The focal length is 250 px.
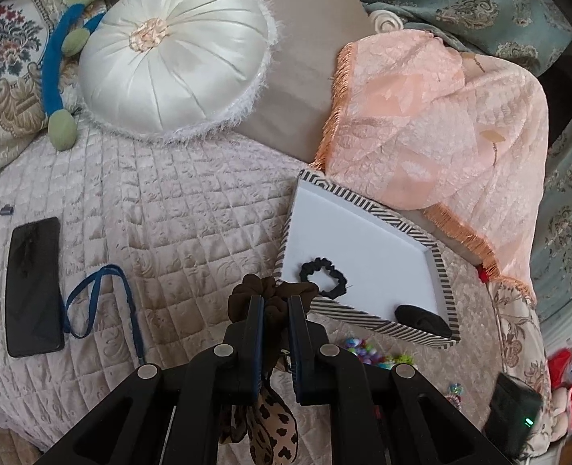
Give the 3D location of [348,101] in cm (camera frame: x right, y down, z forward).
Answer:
(12.1, -25.0, 41.4)

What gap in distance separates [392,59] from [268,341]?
0.553m

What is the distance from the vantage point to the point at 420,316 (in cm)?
28.4

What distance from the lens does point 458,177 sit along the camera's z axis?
1.445 feet

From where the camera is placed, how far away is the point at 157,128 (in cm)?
33.3

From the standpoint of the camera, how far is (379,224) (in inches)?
17.71

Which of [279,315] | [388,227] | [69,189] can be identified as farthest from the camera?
[388,227]

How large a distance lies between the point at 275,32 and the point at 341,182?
0.342 metres

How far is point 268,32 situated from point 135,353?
518 millimetres

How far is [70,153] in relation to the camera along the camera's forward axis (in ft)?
0.897

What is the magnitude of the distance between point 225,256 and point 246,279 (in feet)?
0.466

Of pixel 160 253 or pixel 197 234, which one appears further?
pixel 197 234

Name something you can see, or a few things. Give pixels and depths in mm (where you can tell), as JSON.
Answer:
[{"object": "black scrunchie", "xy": [323, 275], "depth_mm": 319}, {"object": "black pouch", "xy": [423, 322], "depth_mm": 283}, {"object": "blue lanyard", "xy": [94, 299], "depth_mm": 151}, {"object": "round white cushion", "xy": [173, 59], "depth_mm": 289}, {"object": "striped tray", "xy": [361, 316], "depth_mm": 266}, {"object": "black phone", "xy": [33, 288]}]

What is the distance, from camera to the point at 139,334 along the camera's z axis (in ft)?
0.569

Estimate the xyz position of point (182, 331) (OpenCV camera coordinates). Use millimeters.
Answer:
(-96, 91, 202)

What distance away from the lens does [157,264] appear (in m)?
0.234

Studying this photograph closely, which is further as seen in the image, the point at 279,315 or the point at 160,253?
the point at 160,253

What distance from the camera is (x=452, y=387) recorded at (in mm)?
274
